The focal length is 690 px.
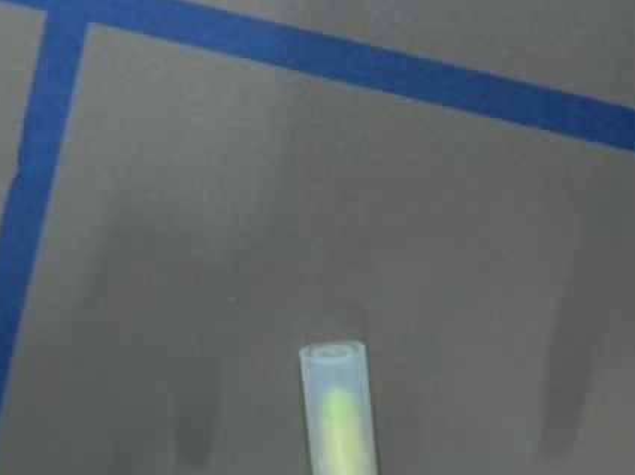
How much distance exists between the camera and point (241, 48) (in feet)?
0.533

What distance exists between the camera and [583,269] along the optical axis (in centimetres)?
17.4

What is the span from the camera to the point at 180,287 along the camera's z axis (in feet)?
0.560

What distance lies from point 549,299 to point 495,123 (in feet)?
0.151

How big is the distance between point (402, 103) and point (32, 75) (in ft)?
0.294

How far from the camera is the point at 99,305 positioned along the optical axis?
17.1 cm

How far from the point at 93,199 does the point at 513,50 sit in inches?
4.26

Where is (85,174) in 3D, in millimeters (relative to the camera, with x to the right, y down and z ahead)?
(-56, -15, 166)

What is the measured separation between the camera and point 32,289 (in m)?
0.169

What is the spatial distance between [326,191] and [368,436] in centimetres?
6.0

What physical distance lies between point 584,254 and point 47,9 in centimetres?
14.4

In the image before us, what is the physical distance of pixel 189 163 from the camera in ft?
0.545

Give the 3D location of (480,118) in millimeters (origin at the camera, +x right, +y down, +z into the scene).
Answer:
(40, -29, 167)

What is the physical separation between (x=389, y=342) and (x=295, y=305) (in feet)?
0.083

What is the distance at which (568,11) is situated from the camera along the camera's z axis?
0.539 ft

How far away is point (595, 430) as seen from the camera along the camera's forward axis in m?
0.181

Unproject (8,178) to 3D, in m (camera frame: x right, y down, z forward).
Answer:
(-0.075, -0.014, 0.165)

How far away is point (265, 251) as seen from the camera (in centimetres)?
17.0
